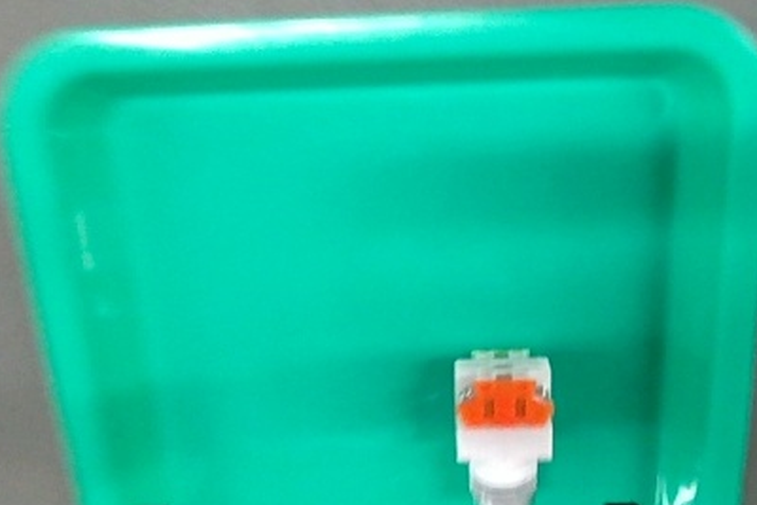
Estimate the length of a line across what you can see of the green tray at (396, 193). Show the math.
Real size ≈ 26.6 cm
Opposite edges: (50, 384), (755, 357)
Apparent size = √((755 − 50)² + (384 − 357)²) = 706 px
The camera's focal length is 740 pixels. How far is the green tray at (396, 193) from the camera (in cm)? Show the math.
Depth = focal length × real size ÷ apparent size = 740 × 26.6 ÷ 706 = 27.9 cm
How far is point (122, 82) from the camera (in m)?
0.259
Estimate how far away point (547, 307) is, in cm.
29.4
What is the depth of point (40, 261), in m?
0.264
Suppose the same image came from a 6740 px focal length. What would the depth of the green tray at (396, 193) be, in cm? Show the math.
Depth = focal length × real size ÷ apparent size = 6740 × 26.6 ÷ 706 = 253.9 cm
